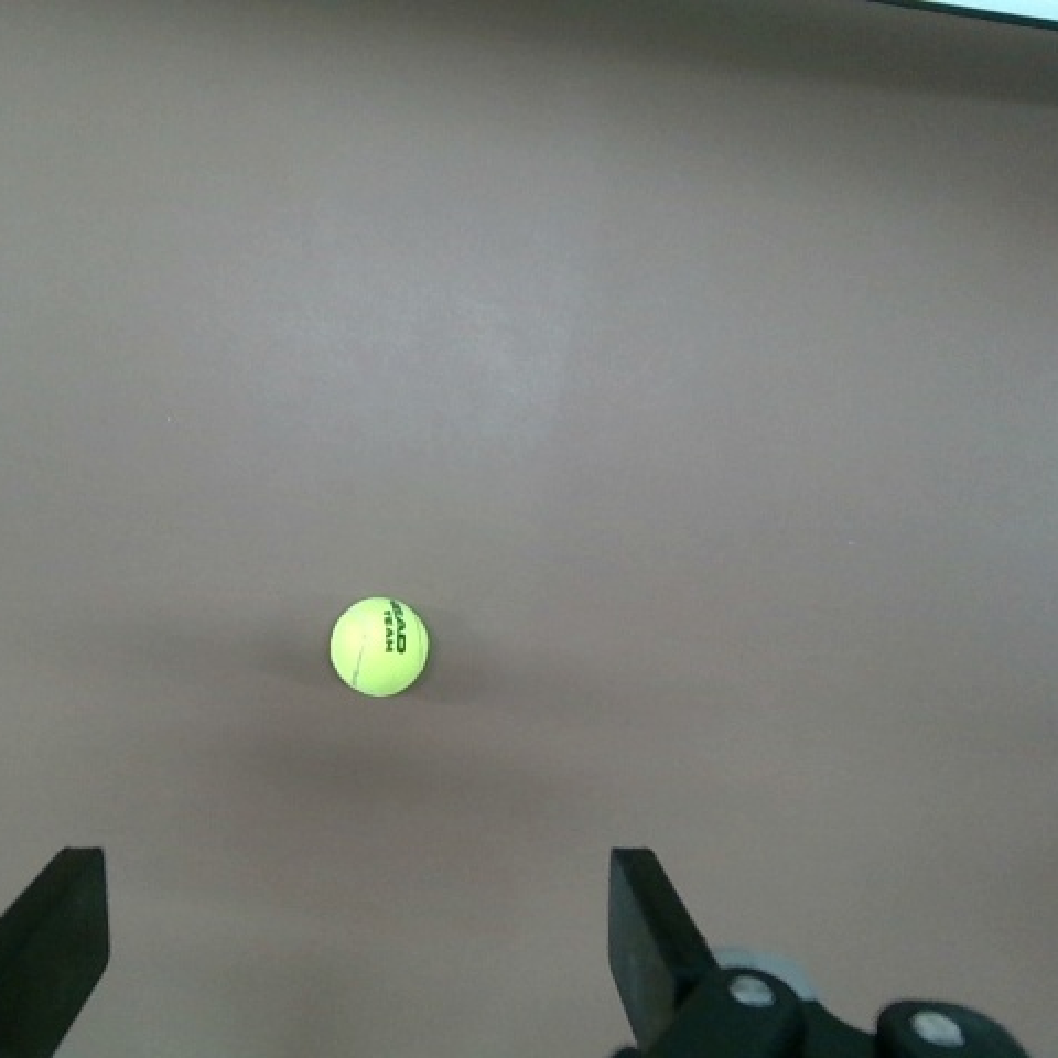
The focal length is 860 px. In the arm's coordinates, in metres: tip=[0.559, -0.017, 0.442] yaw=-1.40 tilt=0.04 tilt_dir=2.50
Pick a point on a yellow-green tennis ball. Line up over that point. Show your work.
Yellow-green tennis ball: pixel (380, 638)
Spot straight below the gripper: (417, 555)
Error right in the picture ≈ -0.023 m
Error up in the picture ≈ -0.046 m
Picture right, in the arm's axes = (cos(yaw), sin(yaw)) = (cos(-1.40), sin(-1.40)) = (0.170, -0.985)
Picture up, in the arm's axes = (-sin(yaw), cos(yaw)) = (0.985, 0.170)
Move = error right × picture right + error up × picture up = -0.023 × (0.170, -0.985) + (-0.046) × (0.985, 0.170) = (-0.049, 0.015) m
New position = tip + move = (0.559, -0.017) + (-0.049, 0.015) = (0.510, -0.002) m
Distance to move = √((-0.049)² + 0.015²) = 0.051 m
Lined up already (within 0.02 m)? 0.051 ≥ 0.02, so no
